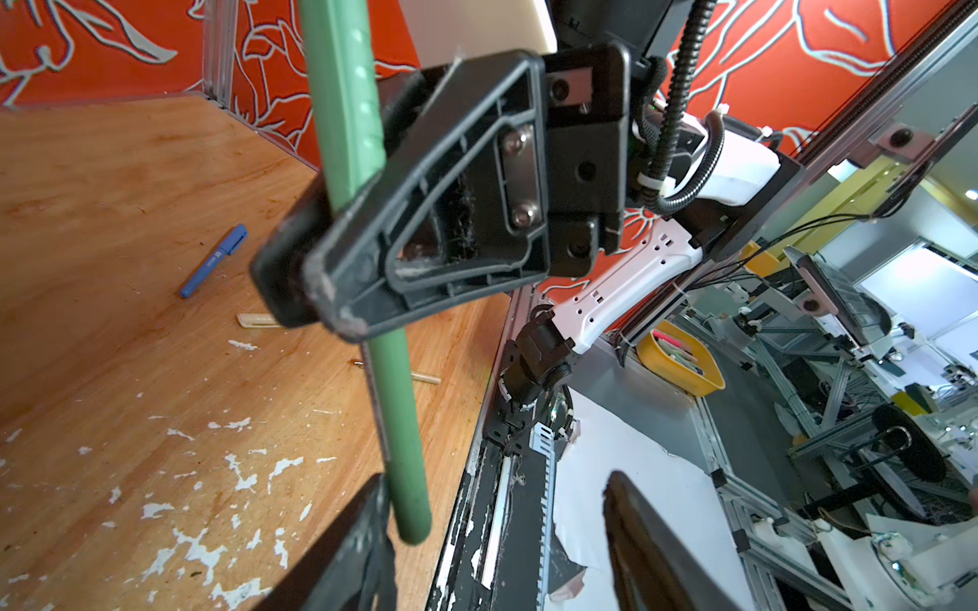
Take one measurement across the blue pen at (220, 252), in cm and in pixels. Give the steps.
Real size ≈ 12.6 cm
Edge pixels: (179, 295), (245, 227)
Apparent size = √((245 - 179)² + (295 - 227)²) = 95 px
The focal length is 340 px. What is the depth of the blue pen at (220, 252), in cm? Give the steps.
Distance = focal length × real size / apparent size = 340 × 12.6 / 95 = 45.1 cm
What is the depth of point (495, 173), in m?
0.10
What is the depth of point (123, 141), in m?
0.49
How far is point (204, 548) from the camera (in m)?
0.27
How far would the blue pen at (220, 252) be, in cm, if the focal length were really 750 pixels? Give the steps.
Distance = focal length × real size / apparent size = 750 × 12.6 / 95 = 99.5 cm
